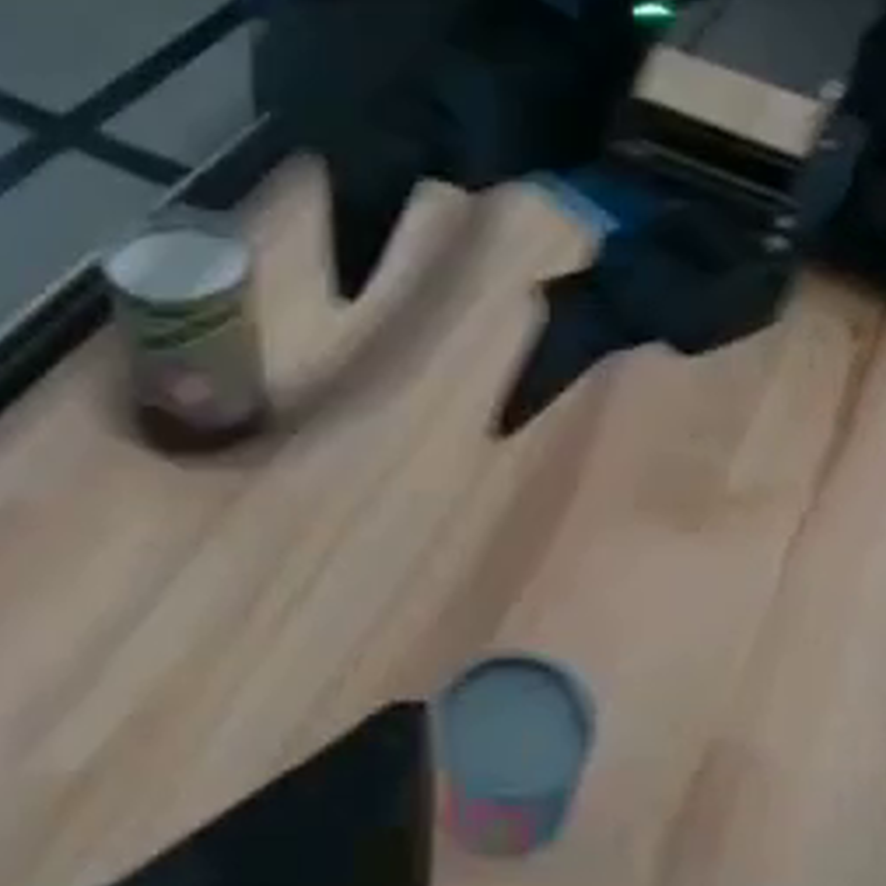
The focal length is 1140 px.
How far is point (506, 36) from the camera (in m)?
0.270
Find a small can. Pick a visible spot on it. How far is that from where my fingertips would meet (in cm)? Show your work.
Where the fingertips would meet: pixel (690, 769), depth ≈ 11.0 cm
Small can: pixel (176, 267), depth ≈ 51.3 cm
Forward = object depth - fingertip depth = 51.3 - 11.0 = 40.3 cm
Right of the fingertips ≈ -19.5 cm
Down from the fingertips ≈ -15.7 cm
Straight-line distance = √(forward² + right² + down²) = √(40.3² + (-19.5)² + (-15.7)²) = 47.4 cm
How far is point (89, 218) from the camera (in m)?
1.993
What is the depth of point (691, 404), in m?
0.652
